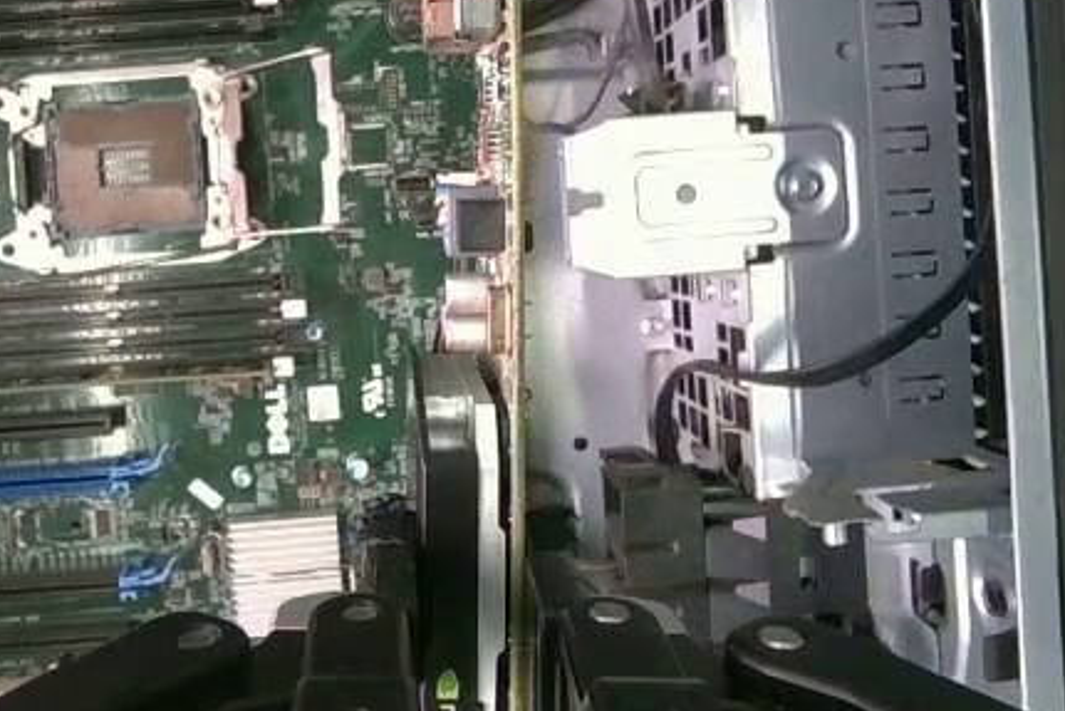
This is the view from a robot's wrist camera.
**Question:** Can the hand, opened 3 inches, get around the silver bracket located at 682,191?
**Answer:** yes

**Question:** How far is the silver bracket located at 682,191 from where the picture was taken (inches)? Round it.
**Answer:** Approximately 12 inches.

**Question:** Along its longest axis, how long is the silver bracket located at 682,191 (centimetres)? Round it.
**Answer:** That's around 8 centimetres.

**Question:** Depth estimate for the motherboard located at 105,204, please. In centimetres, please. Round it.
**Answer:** Approximately 37 centimetres.

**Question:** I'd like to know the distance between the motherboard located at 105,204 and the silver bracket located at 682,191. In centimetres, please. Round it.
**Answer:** I get 21 centimetres.

